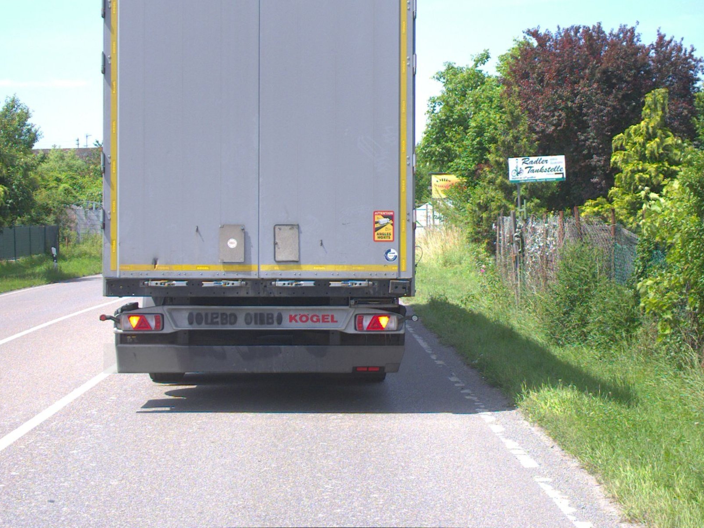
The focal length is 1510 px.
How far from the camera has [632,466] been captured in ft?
29.4

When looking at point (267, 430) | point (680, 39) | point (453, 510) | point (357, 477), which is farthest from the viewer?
point (680, 39)

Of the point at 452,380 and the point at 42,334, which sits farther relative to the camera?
the point at 42,334

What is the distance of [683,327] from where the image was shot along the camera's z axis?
14.6 meters

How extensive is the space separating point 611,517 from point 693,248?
20.1 feet

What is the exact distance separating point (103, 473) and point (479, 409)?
429 cm

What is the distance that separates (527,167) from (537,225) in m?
1.34

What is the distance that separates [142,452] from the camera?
10.4m

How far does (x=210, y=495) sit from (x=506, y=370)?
6544 millimetres

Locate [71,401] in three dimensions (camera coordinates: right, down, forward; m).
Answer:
(-2.47, 1.21, 13.24)

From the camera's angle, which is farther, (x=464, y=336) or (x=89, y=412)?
(x=464, y=336)

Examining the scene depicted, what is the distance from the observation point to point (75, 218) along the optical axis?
64134 millimetres

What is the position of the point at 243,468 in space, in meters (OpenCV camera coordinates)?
(-0.70, 1.31, 9.71)

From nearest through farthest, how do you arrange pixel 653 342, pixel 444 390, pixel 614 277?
pixel 444 390 < pixel 653 342 < pixel 614 277

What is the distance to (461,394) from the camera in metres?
14.2

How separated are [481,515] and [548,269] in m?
16.4

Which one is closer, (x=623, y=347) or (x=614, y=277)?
(x=623, y=347)

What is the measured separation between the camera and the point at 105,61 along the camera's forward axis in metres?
12.0

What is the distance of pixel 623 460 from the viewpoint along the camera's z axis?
9449 millimetres

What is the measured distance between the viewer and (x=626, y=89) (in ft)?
140

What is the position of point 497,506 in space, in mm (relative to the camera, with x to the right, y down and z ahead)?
(813, 1345, 8439)

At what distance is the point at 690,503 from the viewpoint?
7893 mm

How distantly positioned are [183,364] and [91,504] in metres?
3.79
